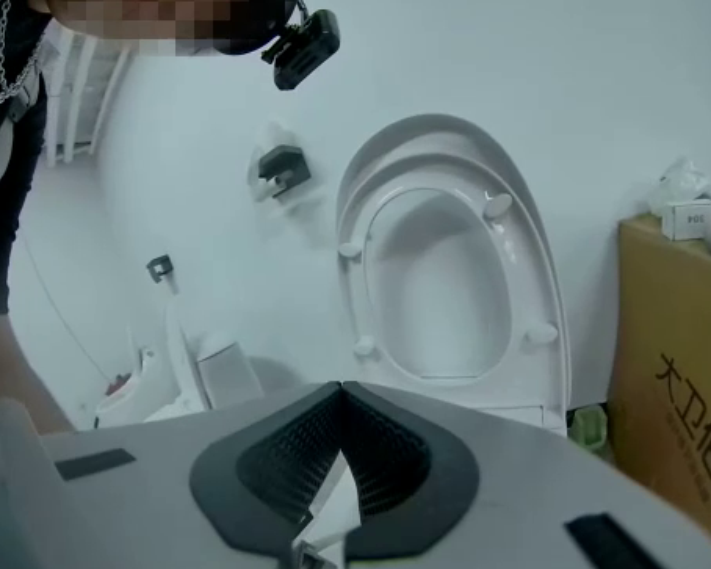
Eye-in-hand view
<question>closer to camera: the point at (207, 398) or the point at (173, 154)?</question>
<answer>The point at (207, 398)</answer>
<question>closer to camera: the point at (292, 337) or the point at (160, 328)?</question>
<answer>The point at (292, 337)</answer>
<question>closer to camera: the point at (256, 250) or the point at (362, 148)?</question>
<answer>The point at (362, 148)</answer>
<question>Report the depth value at the point at (290, 309).</question>
<answer>83.8 cm</answer>
<question>how far is it the point at (160, 328) to the point at (292, 337)</question>
<answer>141.0 cm</answer>
